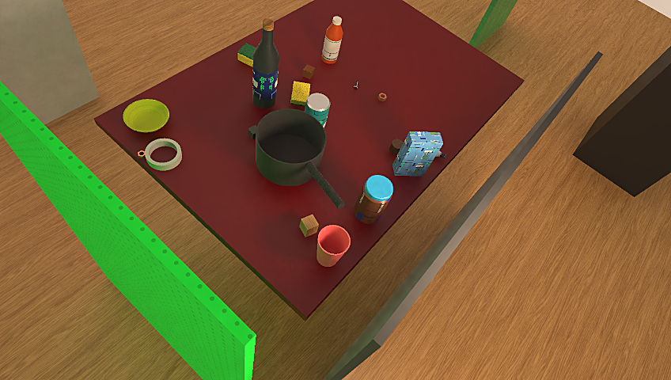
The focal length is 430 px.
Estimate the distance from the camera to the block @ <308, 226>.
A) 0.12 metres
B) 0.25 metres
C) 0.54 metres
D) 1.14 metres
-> D
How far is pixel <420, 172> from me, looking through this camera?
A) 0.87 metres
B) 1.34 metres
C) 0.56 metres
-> B
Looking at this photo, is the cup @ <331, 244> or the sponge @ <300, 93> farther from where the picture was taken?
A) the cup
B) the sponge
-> B
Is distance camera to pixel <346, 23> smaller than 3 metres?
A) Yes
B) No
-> A
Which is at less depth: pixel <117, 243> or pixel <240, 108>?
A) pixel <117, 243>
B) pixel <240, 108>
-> A
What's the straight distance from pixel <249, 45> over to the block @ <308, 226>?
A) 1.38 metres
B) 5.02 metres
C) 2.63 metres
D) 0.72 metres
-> D
